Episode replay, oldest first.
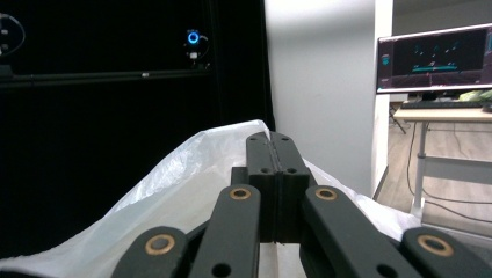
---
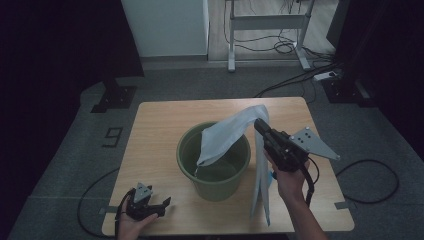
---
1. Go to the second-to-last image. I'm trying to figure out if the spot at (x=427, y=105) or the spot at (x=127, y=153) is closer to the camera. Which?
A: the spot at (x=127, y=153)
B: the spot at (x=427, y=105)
A
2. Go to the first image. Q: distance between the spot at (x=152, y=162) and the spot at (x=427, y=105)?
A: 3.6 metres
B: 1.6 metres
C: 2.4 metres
B
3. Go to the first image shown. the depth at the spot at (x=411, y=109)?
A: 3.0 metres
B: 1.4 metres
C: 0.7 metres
B
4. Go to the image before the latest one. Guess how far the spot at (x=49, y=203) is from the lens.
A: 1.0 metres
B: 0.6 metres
A
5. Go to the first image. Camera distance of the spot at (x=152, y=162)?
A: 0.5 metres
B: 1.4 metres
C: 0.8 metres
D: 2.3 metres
B
